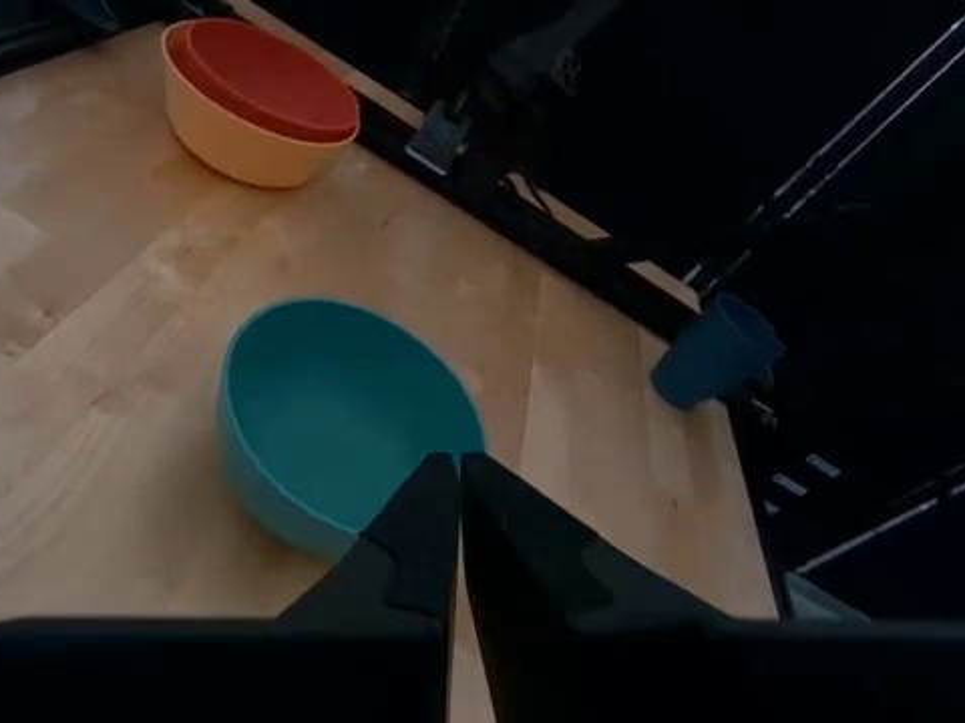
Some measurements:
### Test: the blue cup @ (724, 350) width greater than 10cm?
no

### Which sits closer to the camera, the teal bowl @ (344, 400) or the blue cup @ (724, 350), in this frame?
the teal bowl

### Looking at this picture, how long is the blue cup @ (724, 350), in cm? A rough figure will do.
12cm

